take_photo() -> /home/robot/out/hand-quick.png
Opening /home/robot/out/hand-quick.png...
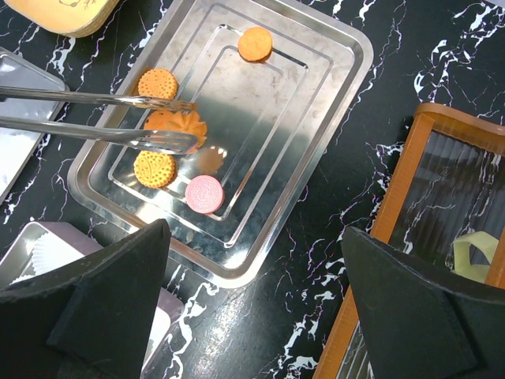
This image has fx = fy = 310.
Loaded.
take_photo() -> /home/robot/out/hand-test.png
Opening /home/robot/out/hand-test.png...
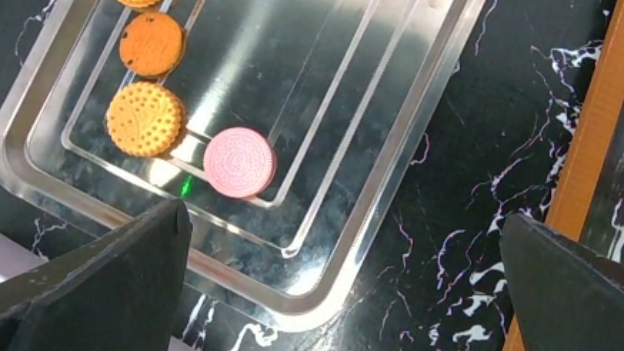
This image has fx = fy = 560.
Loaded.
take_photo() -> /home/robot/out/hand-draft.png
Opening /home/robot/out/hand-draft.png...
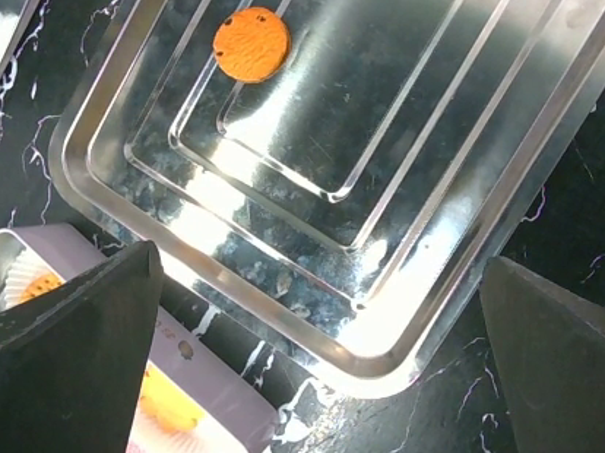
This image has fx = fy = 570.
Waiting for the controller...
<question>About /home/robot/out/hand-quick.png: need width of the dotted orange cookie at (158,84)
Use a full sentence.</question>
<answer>The width of the dotted orange cookie at (158,84) is 2.0 in.</answer>
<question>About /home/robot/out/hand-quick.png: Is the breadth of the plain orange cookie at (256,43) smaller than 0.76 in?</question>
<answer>no</answer>
